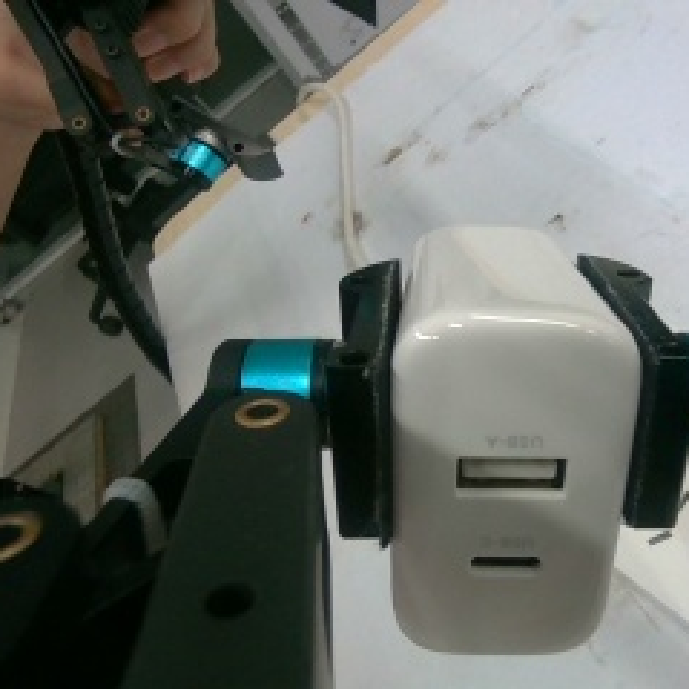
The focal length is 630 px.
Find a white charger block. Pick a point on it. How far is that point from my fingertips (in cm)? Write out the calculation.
Where the fingertips would meet: at (487, 380), depth ≈ 11.2 cm
White charger block: at (518, 366), depth ≈ 8.1 cm
Ahead = object depth − fingertip depth = 8.1 − 11.2 = -3.1 cm
Right of the fingertips ≈ 0.1 cm
Down from the fingertips ≈ -0.4 cm
Straight-line distance = √(ahead² + right² + down²) = √((-3.1)² + 0.1² + (-0.4)²) = 3.1 cm
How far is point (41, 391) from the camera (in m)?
1.865
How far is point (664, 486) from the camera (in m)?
0.089
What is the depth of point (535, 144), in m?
0.384
